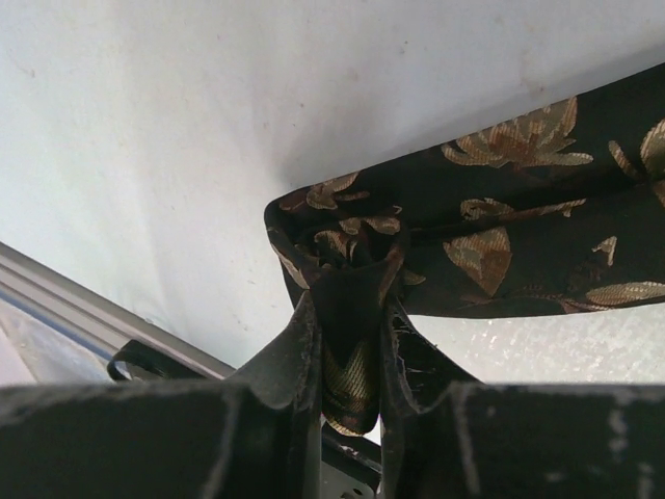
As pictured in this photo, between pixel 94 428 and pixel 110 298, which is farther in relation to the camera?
pixel 110 298

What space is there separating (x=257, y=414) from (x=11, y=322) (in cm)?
49.9

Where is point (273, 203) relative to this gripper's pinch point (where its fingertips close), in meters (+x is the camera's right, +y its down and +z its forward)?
(-0.030, -0.035, 0.016)

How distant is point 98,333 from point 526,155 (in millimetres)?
346

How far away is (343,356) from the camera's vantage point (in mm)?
110

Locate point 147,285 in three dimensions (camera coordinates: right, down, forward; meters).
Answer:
(-0.109, 0.021, 0.272)

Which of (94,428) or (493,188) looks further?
(493,188)

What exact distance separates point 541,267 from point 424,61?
2.54 inches

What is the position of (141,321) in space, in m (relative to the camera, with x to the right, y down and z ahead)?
(-0.128, 0.049, 0.310)

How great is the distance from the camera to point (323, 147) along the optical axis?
0.15 meters

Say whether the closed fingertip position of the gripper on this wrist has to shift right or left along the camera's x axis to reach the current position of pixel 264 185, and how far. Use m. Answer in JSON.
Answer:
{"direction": "left", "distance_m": 0.035}

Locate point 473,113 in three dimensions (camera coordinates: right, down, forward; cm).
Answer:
(3.9, -3.7, 12.0)

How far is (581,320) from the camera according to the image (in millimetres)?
138

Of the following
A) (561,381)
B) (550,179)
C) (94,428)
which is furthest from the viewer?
(561,381)

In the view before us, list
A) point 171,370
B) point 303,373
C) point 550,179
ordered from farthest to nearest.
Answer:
point 171,370 > point 550,179 > point 303,373

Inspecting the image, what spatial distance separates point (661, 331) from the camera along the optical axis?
0.414 ft

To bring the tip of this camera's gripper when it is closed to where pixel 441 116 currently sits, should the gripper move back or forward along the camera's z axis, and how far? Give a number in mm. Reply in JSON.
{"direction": "back", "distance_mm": 24}

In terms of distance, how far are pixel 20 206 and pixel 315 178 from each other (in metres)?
0.24

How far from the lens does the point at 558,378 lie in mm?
156

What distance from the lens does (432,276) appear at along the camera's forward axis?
5.65 inches

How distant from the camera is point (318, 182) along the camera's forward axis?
0.529ft

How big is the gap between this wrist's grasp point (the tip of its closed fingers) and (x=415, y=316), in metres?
0.04

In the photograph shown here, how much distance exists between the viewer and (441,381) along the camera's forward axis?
0.08 meters

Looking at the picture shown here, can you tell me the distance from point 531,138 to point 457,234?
0.04 m

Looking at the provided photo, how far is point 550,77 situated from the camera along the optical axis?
105mm

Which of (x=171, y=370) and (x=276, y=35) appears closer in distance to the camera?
(x=276, y=35)

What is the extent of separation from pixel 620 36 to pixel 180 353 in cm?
28.4
